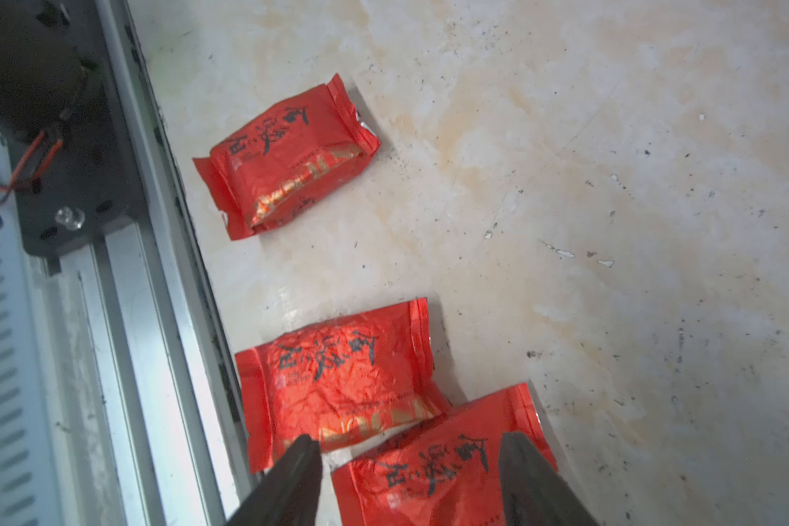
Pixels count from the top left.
Does the angled red packet seen at (307, 146) lie on the left-hand or right-hand side of the gripper? Reply in plain English.
Answer:
I'd say left.
Which way should I jog the tool to line it up with the red tea bag seen at (339, 381), left or right? Reply in plain English.
Answer:
Left, as far as I can tell.
Quick check: fingertips to the red tea bag seen at (339, 381), along the approach axis, how far? Reply in plain English.
Answer:
Roughly 4.9cm.
